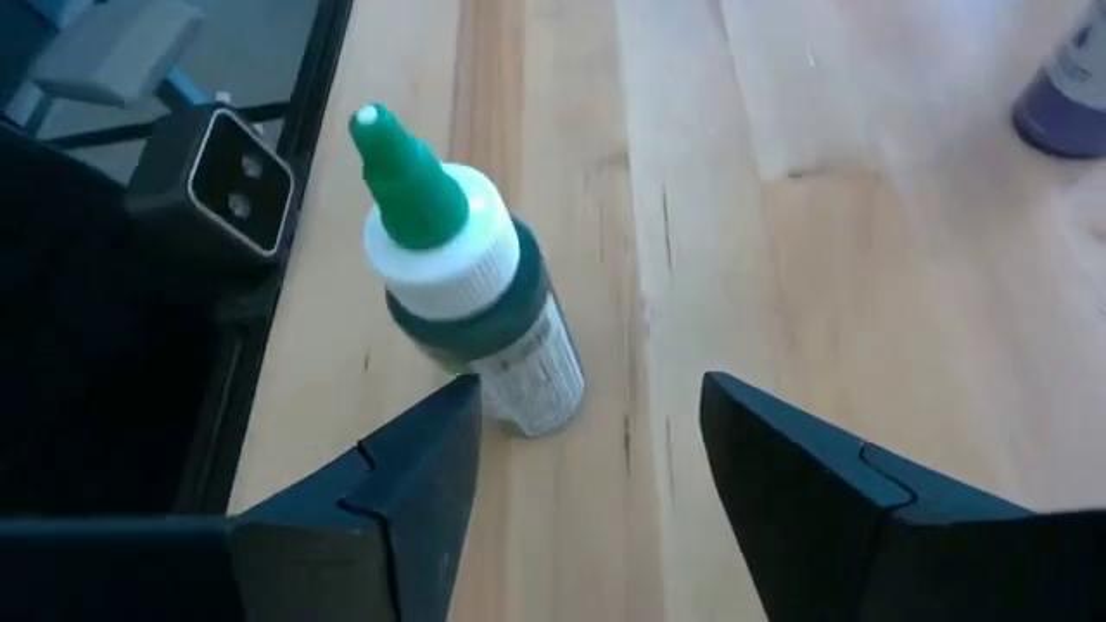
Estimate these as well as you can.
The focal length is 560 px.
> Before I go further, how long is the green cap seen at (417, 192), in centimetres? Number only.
2.5
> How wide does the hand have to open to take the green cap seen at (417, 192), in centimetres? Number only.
1.2
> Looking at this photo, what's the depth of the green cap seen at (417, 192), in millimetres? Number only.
91
